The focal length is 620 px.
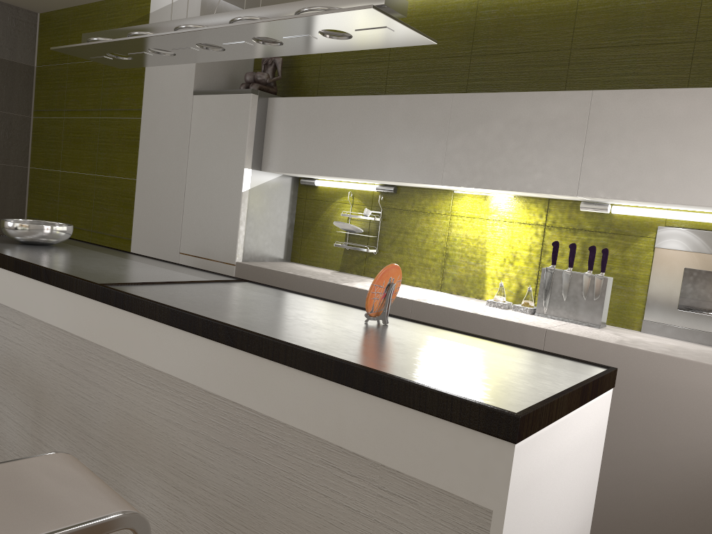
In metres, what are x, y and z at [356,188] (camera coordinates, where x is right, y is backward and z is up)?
(0.00, -3.62, 0.46)

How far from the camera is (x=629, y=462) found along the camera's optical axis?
2.30m

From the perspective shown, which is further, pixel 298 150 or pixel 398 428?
pixel 298 150

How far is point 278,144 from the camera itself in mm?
3586

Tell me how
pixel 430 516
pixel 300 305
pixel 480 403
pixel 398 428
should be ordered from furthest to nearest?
pixel 300 305 → pixel 430 516 → pixel 398 428 → pixel 480 403

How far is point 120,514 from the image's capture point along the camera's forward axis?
138 centimetres

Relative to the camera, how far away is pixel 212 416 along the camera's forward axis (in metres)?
1.99

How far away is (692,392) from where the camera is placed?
2.17 m

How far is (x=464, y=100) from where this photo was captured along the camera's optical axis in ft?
9.36

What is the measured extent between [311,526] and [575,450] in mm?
758

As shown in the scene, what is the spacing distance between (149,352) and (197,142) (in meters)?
2.26

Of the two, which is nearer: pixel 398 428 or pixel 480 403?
pixel 480 403

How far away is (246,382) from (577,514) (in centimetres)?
91

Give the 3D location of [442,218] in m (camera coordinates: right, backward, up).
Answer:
(0.46, -3.31, 0.26)

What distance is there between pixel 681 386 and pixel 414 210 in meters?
1.66

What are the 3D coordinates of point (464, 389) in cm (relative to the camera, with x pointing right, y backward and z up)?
(23, -129, -26)

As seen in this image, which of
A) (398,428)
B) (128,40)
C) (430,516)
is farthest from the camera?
(128,40)

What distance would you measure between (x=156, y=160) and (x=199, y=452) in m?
2.56

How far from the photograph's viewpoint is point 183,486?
82.2 inches

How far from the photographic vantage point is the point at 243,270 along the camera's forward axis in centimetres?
359

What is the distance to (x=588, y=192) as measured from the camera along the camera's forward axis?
251 cm

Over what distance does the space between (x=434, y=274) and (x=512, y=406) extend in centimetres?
214

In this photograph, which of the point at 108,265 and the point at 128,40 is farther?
the point at 108,265
